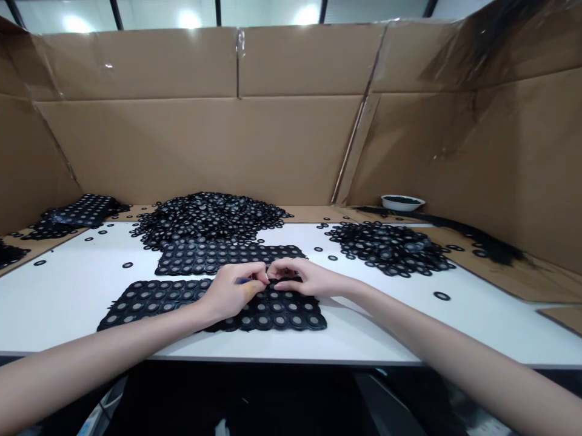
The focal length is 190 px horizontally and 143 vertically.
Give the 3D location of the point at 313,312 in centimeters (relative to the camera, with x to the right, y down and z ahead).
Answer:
(2.9, 17.6, 28.7)

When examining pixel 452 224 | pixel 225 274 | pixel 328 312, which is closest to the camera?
pixel 225 274

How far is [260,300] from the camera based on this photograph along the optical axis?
0.935 ft

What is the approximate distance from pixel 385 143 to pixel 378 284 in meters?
0.57

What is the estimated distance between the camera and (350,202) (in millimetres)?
788

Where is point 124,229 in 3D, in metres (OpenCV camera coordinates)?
(-0.462, 0.044, 0.433)

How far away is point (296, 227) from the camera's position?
0.57 meters

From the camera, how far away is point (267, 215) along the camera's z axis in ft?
1.92

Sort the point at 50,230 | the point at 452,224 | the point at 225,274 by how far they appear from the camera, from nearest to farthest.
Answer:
the point at 225,274 → the point at 50,230 → the point at 452,224

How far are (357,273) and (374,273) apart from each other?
0.03 m

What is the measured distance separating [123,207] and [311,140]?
0.72 m

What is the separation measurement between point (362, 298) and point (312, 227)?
0.33 meters

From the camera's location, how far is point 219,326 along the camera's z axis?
23.5cm

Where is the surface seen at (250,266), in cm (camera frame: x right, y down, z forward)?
(-5.7, 9.0, 26.1)

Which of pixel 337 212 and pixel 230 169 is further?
pixel 337 212

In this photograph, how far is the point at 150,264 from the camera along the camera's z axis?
322mm

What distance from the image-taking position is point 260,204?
627mm

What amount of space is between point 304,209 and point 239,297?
0.55 m

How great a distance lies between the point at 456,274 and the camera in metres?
0.45

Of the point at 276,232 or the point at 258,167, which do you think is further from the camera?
the point at 258,167

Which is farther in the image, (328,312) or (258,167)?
(258,167)

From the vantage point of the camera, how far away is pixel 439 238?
22.55 inches

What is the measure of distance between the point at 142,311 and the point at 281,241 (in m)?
0.33
